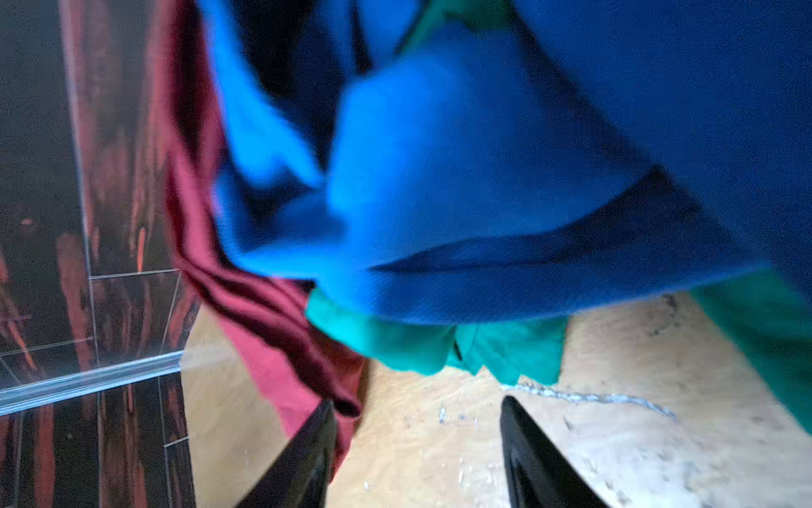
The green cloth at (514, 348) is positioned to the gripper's right.
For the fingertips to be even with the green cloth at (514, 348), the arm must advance 0.027 m.
